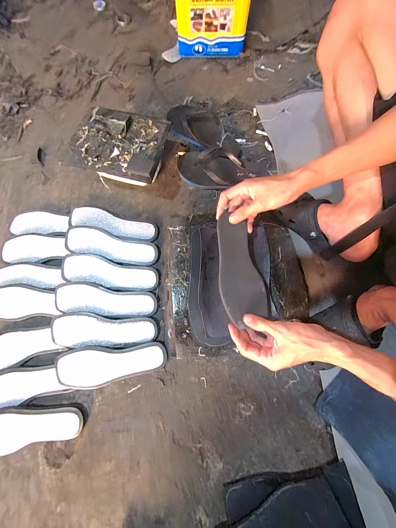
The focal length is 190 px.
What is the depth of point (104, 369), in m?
0.428
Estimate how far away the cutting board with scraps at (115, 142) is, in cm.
47.2
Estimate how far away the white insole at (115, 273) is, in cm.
48.1
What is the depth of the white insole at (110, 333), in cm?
45.0
